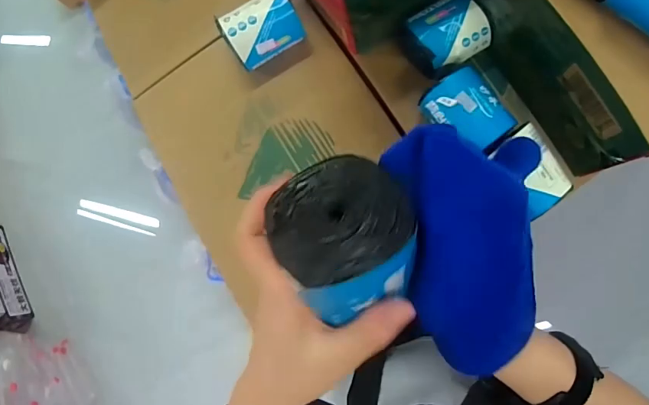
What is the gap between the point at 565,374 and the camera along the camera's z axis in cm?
26.8

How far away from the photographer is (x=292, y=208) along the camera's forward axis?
0.785ft

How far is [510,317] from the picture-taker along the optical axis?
24.6 cm

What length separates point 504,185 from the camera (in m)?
0.23

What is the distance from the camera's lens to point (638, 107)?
0.32 m

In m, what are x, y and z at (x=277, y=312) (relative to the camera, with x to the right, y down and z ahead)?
(-0.028, 0.064, 0.269)

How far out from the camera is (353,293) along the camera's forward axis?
0.757 ft

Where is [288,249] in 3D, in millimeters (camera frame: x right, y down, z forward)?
(-17, 23, 228)

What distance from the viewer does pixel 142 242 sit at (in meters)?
1.58

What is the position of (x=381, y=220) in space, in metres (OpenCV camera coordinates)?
(0.027, 0.009, 0.227)

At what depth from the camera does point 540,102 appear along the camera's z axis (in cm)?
47.5

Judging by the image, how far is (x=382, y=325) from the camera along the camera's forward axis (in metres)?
0.24
